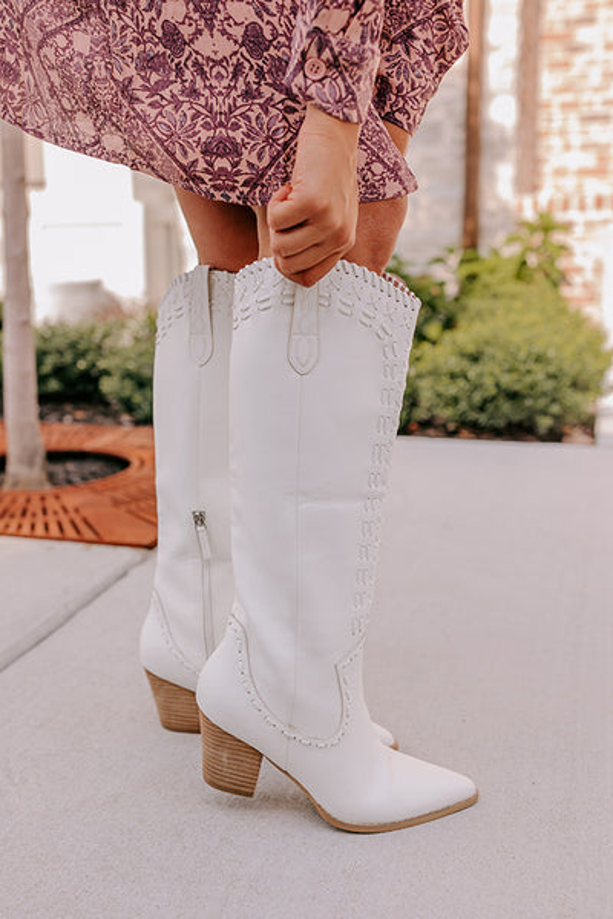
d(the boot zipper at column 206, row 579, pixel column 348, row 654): 15.9 centimetres
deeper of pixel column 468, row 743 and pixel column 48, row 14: pixel column 468, row 743
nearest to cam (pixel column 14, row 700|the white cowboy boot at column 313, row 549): the white cowboy boot at column 313, row 549
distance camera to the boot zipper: 112.3 centimetres
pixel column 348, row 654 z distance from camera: 102.6 centimetres
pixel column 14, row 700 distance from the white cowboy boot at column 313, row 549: 41.2 centimetres
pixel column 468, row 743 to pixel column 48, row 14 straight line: 69.8 centimetres
